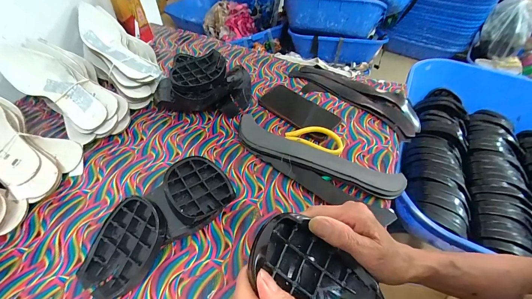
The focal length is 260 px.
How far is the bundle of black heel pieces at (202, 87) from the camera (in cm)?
52.8
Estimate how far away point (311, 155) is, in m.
0.414
